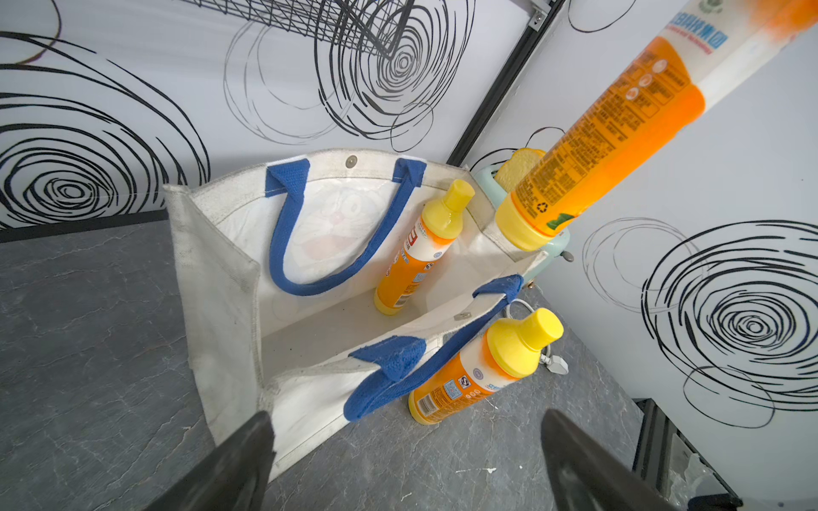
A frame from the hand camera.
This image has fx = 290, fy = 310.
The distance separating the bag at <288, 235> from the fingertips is 21cm.
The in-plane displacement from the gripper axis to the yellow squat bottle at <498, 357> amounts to 9cm to the right and 11cm down.
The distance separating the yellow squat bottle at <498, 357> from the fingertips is 19cm.
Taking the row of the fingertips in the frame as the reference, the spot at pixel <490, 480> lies below it.
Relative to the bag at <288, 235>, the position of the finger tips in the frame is lower.
